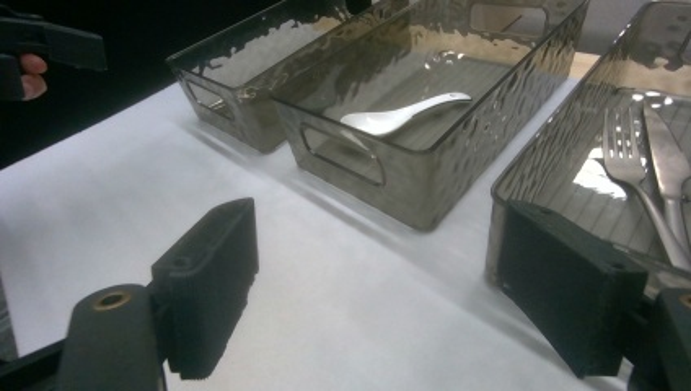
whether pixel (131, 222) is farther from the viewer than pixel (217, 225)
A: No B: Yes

B

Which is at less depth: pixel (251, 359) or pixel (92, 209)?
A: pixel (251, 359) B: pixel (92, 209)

A

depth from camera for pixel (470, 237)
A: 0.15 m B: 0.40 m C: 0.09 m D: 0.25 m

D

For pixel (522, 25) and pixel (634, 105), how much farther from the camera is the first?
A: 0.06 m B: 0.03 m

A

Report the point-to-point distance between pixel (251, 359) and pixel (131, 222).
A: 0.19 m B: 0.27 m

A

